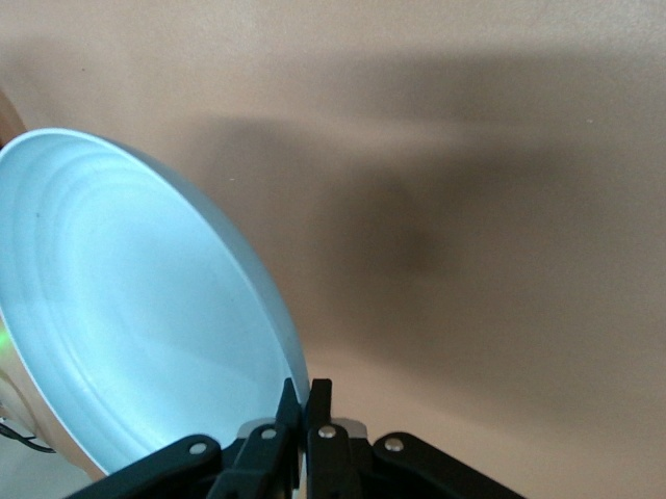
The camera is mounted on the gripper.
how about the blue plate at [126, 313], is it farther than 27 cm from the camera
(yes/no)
no
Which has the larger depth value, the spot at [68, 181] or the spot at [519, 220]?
spot at [519, 220]
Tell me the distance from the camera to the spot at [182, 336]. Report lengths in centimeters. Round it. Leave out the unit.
19
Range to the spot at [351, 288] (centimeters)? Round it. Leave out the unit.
31
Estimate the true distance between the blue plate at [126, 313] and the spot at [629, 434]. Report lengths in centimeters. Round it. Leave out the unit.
31
